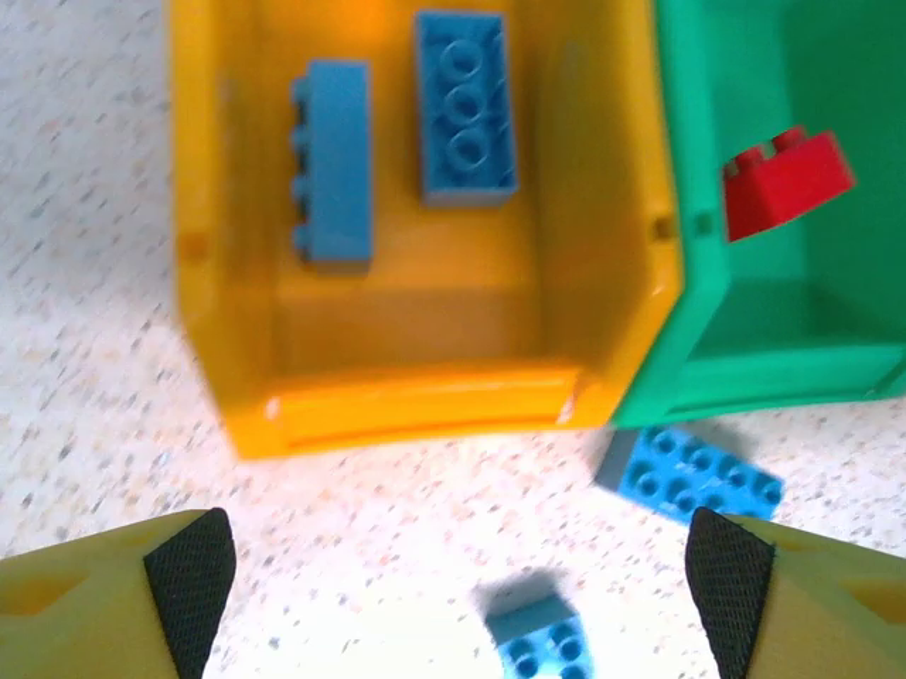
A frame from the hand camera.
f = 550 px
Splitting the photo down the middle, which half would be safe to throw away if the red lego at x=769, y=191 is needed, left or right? left
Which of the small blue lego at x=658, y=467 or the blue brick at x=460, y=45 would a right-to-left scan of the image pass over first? the small blue lego
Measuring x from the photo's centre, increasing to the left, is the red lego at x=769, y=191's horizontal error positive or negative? negative
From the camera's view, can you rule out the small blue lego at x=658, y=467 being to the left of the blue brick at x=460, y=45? yes
